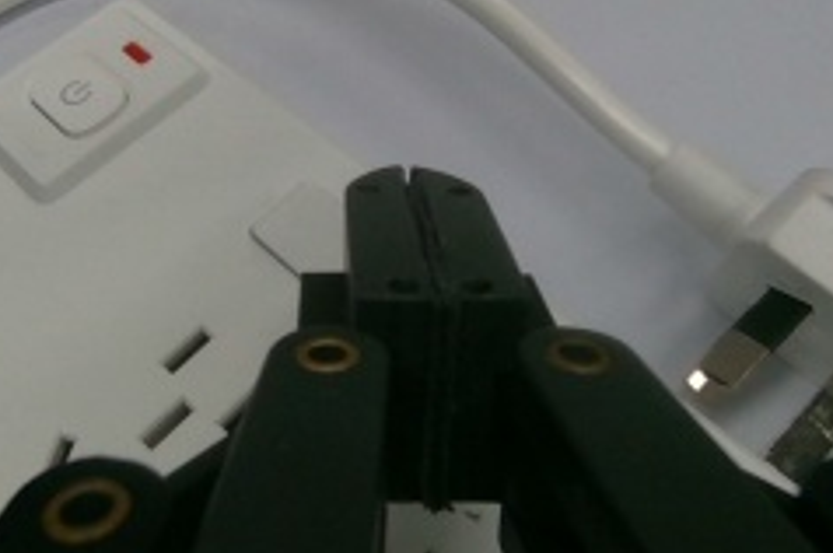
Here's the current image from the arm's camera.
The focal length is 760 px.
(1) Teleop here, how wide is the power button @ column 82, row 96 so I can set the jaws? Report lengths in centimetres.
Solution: My estimate is 1.4 cm.
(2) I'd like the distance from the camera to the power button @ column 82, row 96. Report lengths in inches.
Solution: Around 5.4 in.
